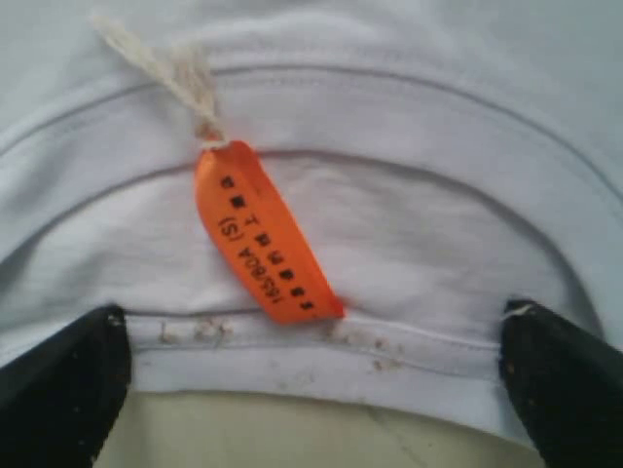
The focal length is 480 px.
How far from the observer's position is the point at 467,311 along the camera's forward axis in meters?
0.12

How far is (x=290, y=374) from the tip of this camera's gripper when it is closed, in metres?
0.01

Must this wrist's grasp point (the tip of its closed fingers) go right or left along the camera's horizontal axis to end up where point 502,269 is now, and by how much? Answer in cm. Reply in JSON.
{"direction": "right", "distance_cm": 4.4}

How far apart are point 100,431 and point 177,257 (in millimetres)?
40

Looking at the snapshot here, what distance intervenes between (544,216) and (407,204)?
3.1cm

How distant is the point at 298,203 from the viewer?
4.20 inches

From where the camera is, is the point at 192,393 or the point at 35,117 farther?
the point at 192,393

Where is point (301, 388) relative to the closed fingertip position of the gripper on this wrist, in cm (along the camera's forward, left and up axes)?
(0.8, 0.4, -1.5)

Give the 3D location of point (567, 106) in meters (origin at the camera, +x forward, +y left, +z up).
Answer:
(0.100, -0.053, 0.022)

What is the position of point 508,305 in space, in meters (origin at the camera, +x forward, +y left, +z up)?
(0.117, -0.048, -0.023)

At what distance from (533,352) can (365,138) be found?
59 millimetres

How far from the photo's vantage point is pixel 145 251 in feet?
0.36

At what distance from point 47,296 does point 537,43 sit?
0.12 m

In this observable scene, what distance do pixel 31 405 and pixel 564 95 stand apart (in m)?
0.12

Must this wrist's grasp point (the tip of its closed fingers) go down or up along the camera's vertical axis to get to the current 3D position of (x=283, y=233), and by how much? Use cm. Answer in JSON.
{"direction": "up", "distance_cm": 2.7}

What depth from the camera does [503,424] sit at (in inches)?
5.04

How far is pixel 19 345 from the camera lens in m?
0.12

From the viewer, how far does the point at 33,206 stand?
10.4 cm

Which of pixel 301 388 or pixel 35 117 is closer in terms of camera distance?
pixel 35 117

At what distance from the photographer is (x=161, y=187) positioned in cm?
10.4

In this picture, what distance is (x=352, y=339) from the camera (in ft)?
0.39

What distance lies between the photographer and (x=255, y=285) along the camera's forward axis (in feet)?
0.33

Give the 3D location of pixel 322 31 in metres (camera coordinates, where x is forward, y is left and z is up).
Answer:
(0.092, -0.003, 0.034)

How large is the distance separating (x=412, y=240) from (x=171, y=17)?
0.226 feet
